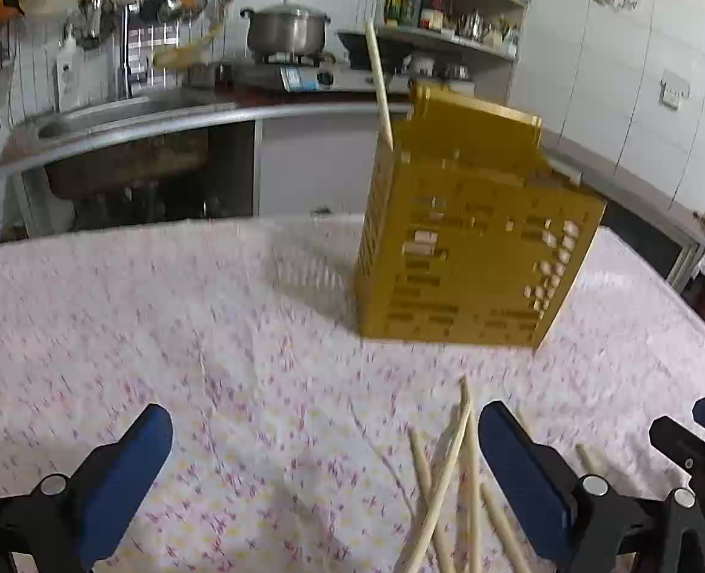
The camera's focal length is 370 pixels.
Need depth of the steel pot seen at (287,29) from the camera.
~90.6 centimeters
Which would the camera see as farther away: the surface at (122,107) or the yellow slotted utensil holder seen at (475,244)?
The surface at (122,107)
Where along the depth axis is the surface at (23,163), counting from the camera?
~47.3 centimeters
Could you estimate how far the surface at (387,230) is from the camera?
~21.5 centimeters
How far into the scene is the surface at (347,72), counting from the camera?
~100.4 centimeters
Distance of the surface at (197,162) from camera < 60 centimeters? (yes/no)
No
